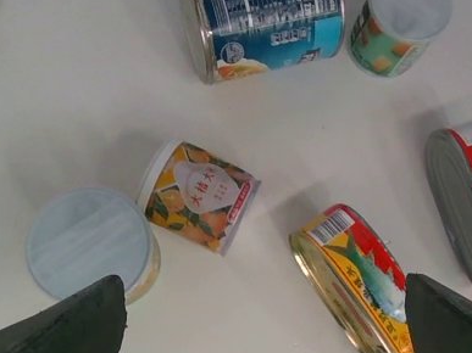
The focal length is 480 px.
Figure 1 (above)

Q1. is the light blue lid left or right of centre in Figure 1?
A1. left

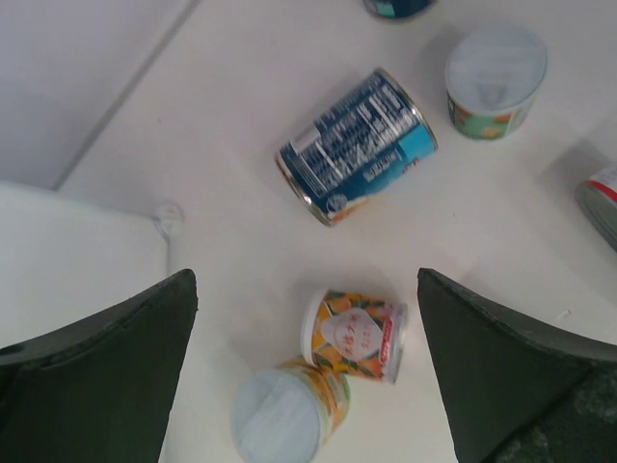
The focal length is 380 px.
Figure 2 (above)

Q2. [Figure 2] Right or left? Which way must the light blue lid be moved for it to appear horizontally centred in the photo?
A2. left

